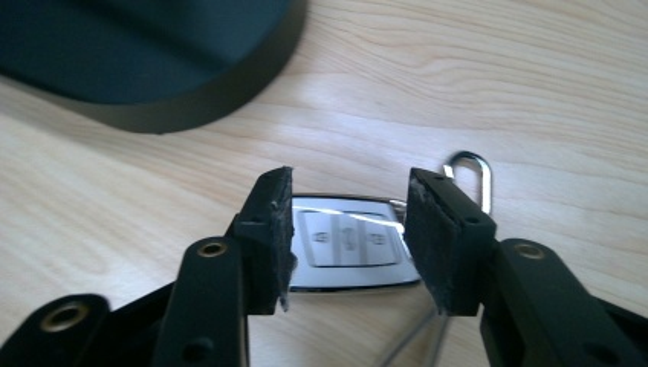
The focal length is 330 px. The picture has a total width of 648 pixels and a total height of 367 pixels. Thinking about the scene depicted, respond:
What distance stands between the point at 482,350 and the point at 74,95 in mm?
228

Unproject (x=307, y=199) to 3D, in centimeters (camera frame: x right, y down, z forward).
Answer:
(-0.6, 0.7, 13.8)

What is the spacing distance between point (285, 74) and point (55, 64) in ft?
0.41

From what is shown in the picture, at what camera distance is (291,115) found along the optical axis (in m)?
0.17

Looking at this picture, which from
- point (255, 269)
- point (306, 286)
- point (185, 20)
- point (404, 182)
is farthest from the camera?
point (185, 20)

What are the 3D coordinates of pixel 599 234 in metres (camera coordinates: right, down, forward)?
(0.119, 0.022, 0.141)

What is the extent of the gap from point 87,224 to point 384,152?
14.4 centimetres

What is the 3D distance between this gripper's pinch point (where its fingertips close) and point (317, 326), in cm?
6.0

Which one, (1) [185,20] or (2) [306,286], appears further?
(1) [185,20]

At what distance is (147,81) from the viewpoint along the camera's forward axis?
0.563 ft

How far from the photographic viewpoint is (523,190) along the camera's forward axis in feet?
0.49

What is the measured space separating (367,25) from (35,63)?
18.1cm

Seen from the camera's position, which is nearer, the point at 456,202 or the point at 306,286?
the point at 456,202

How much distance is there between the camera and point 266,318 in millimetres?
140

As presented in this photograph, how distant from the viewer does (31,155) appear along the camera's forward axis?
168mm

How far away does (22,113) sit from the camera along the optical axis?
0.572 ft

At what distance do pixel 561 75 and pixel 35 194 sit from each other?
265 millimetres

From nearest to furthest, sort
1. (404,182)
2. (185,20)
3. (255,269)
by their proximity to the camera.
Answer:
(255,269) → (404,182) → (185,20)

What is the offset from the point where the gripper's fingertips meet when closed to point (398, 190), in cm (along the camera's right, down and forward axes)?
(2.5, -0.3, 3.9)

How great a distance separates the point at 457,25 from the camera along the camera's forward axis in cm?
17.3

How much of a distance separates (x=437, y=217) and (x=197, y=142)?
125mm

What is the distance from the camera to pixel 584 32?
16.8cm

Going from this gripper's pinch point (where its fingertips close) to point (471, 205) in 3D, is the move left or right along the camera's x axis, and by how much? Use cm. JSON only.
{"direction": "right", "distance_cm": 2.7}

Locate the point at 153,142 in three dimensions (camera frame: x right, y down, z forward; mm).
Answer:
(-85, -20, 165)

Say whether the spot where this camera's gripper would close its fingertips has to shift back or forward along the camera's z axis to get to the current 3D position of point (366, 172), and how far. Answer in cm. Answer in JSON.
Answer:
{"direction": "forward", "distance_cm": 4.2}

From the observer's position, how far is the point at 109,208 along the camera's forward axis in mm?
157
